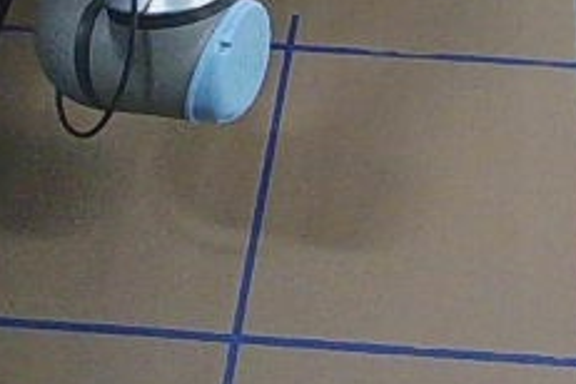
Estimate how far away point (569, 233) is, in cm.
109.3
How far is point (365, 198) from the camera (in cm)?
112.0
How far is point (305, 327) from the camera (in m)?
1.027
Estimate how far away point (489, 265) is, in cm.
106.8
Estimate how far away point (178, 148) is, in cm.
115.6
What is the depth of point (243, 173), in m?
1.137
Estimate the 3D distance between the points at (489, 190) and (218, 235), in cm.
33.1
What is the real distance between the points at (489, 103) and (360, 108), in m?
0.169
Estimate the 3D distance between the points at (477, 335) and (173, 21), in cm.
49.5
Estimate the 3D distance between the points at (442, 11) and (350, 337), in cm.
47.8
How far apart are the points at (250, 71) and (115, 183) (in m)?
0.382
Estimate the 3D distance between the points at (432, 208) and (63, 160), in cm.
46.4
